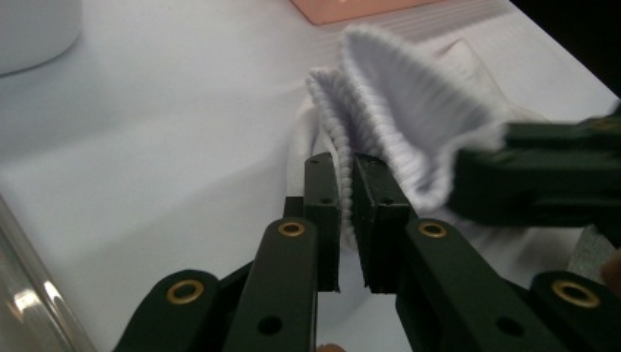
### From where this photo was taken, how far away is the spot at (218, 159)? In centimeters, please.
12.6 centimeters

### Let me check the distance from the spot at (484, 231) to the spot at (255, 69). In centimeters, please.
14.2 centimeters

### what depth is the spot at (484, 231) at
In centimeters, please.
16.3 centimeters

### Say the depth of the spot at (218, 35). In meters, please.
0.159 meters

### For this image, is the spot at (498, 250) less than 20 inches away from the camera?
yes

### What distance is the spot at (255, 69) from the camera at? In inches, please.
6.2 inches

